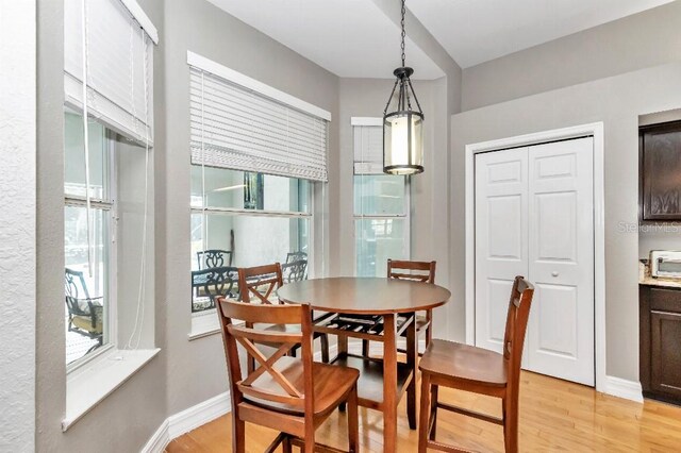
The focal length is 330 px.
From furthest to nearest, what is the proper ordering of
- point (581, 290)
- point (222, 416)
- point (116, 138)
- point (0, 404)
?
point (581, 290), point (222, 416), point (116, 138), point (0, 404)

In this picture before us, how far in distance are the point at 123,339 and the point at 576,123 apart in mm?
3555

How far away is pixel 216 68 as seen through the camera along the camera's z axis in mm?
2268

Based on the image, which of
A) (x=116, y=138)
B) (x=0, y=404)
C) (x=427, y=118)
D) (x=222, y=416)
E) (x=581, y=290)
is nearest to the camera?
(x=0, y=404)

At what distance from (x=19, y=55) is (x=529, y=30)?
360cm

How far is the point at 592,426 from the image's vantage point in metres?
2.14

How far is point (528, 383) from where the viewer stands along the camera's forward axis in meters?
2.75

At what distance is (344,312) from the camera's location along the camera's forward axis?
1557 mm

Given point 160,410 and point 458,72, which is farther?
point 458,72

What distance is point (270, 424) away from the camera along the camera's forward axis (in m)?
1.29

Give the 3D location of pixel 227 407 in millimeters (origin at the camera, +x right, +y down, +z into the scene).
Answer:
(-796, 1274, 2324)

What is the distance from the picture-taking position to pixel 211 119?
7.48ft

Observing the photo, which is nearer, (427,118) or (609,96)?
(609,96)

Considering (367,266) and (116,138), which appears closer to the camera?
(116,138)

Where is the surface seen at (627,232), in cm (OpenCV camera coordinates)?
(216, 4, 249)

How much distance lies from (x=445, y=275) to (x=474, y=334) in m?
0.63

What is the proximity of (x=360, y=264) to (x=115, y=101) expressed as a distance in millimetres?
2470

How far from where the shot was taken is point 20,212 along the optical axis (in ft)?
3.43

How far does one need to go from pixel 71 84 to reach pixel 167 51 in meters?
0.90

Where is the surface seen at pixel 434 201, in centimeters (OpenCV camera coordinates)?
(96, -26, 339)

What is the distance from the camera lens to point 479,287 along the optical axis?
3230 millimetres

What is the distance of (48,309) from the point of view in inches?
44.1

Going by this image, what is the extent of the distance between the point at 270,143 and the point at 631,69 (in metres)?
3.10
